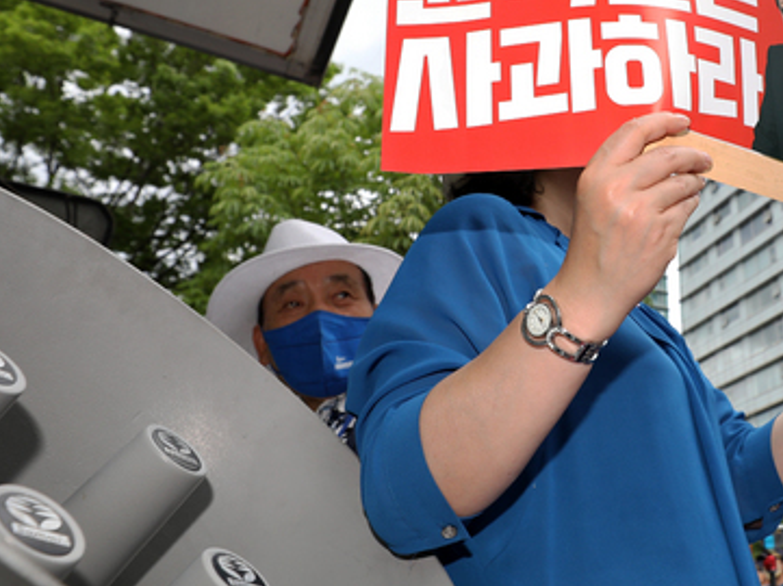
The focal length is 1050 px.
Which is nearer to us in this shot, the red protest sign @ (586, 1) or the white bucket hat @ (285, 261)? The red protest sign
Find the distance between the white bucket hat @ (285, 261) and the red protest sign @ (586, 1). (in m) Roughly 1.065m
